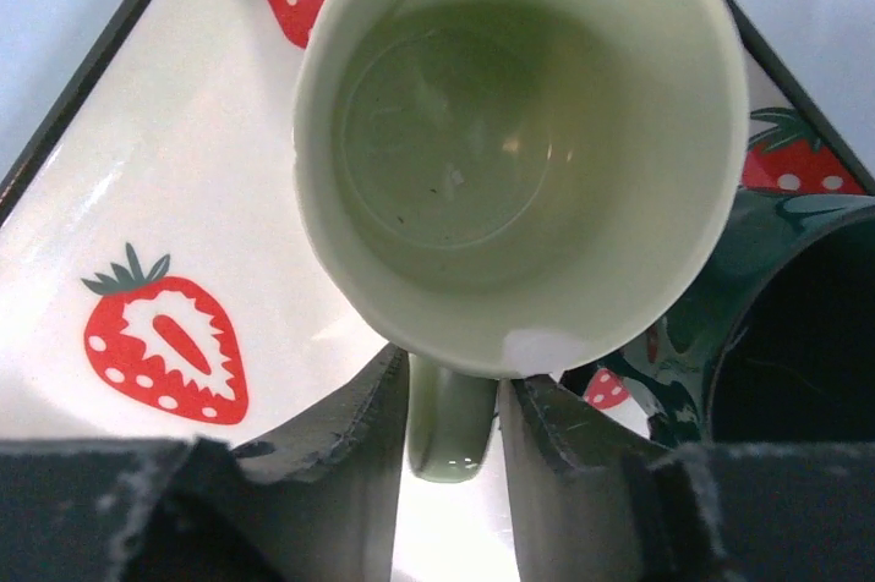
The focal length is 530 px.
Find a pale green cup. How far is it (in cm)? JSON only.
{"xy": [520, 122], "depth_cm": 15.0}
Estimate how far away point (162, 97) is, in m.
0.158
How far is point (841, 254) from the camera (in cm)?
16.4
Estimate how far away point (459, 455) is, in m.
0.129
